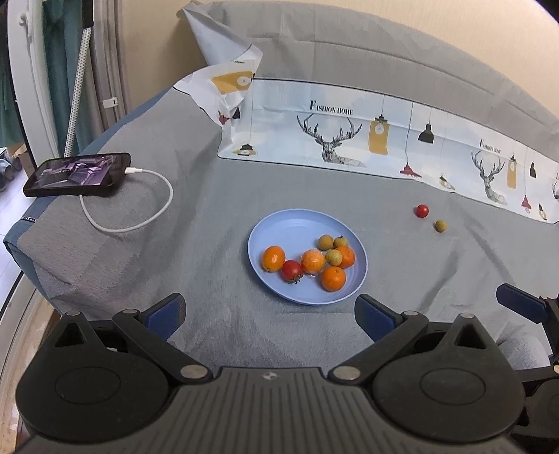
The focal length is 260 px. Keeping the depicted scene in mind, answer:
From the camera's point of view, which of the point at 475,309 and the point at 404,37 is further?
the point at 404,37

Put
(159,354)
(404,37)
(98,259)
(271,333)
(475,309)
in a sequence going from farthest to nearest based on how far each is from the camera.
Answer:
(404,37) > (475,309) > (271,333) > (98,259) > (159,354)

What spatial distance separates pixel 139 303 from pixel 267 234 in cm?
24.0

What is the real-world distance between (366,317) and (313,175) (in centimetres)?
51.8

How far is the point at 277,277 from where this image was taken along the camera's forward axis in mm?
387

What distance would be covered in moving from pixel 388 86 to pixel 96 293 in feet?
2.635

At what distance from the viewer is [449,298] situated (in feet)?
1.247

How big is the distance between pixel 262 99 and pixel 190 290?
55.4cm

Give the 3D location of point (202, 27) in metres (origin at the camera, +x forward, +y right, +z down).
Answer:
(0.528, -0.192, -0.566)

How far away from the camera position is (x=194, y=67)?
2.482 ft

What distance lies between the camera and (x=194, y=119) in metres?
0.472

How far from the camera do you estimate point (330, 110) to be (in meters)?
0.667

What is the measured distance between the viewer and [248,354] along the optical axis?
0.302 metres

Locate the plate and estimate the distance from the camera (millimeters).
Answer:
(279, 227), 456 millimeters

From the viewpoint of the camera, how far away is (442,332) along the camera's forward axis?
0.257 ft

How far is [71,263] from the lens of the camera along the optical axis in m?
0.195

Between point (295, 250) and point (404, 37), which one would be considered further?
point (404, 37)

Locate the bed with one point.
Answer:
[195,167]

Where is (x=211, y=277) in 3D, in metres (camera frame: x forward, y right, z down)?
(0.378, -0.092, 0.066)
